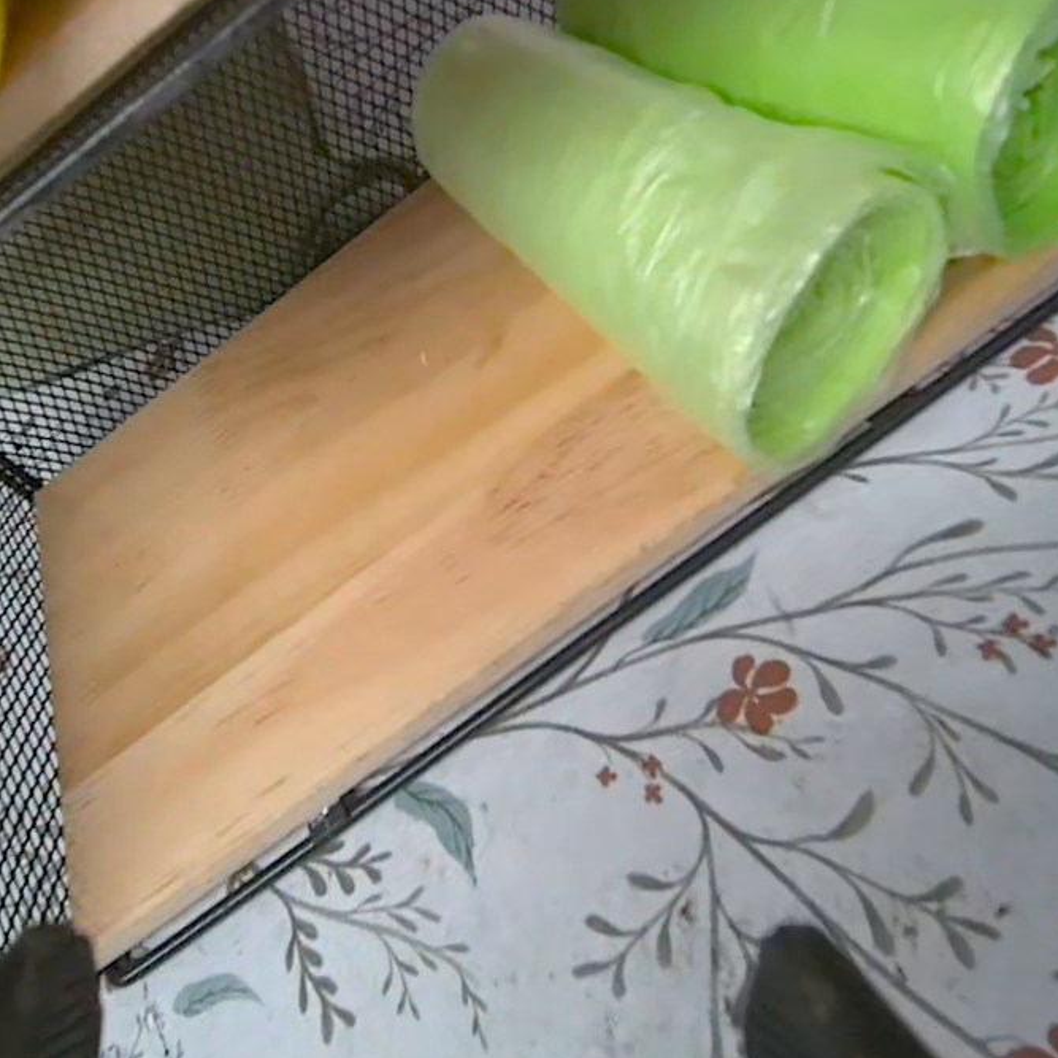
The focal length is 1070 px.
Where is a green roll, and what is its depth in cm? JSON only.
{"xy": [741, 241], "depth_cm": 20.2}
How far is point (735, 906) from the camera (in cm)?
19.9
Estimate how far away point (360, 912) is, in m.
0.236
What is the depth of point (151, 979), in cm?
25.3
